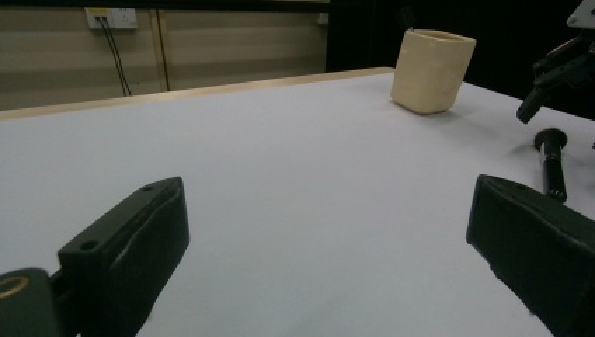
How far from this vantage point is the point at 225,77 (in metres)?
1.614

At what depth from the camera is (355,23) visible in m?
1.359

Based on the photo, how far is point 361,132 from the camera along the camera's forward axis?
39.2cm

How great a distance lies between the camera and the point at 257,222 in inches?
9.35

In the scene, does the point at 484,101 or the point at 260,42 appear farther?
the point at 260,42

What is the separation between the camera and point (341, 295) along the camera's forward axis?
0.190 meters

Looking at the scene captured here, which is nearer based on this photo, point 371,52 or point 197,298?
point 197,298

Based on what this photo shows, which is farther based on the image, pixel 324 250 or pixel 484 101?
pixel 484 101

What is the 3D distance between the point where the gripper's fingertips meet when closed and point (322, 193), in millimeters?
165

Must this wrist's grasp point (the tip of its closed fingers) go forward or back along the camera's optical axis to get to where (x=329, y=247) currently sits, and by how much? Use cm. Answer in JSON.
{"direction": "forward", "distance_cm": 10.9}

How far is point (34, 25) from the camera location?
1082mm

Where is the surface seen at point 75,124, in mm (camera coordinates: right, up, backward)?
(-256, 51, -347)

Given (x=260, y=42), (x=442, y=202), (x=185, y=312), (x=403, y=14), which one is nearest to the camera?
(x=185, y=312)

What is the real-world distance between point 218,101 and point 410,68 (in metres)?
0.286

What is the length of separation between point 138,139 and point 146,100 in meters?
0.181

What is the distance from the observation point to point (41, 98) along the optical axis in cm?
118.8

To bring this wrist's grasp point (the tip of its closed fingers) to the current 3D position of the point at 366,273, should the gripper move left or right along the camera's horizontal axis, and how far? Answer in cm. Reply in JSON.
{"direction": "right", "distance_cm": 3.7}

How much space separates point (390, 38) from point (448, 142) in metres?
1.028

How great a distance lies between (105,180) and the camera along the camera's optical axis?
0.266 metres

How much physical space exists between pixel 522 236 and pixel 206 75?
1644 mm

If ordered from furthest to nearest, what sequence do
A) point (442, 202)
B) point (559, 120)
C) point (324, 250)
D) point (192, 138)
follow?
point (559, 120)
point (192, 138)
point (442, 202)
point (324, 250)

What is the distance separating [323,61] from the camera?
190.0cm

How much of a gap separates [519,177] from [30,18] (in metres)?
1.496

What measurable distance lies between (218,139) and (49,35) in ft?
4.006

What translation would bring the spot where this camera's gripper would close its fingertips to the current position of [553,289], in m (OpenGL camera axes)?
(0.046, -0.019, 0.048)

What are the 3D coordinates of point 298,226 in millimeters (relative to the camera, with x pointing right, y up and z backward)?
(0, -45, -237)

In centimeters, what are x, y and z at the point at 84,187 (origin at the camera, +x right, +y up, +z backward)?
(-18.0, -1.6, -25.6)
